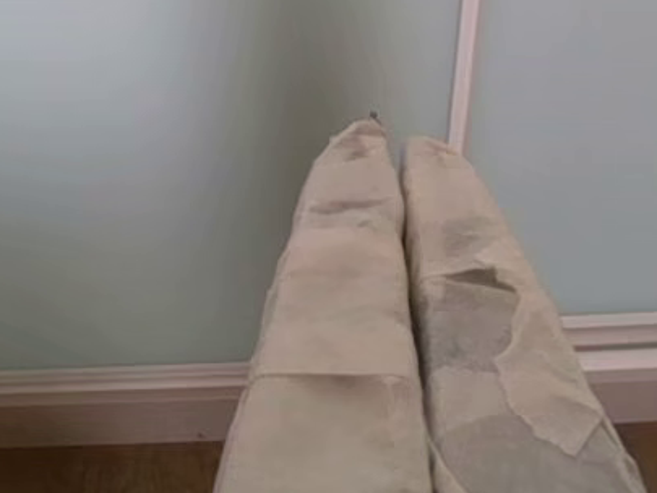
Q1. How far away does the surface at column 34, row 18 sit from the point where this was shot, in millimetres? No need to be exact.
A1. About 669 mm from the camera.

Q2. The surface at column 114, row 485 vs the surface at column 356, row 102: is the first one nearer the camera?
A2. No.

Q3. Looking at this photo, what's the depth of the surface at column 41, row 422, in millimetres? No need to be exact.
A3. That's 893 mm.

Q4. depth from camera for the surface at column 13, row 438
[millimetres] No need to be exact.
A4. 908 mm.

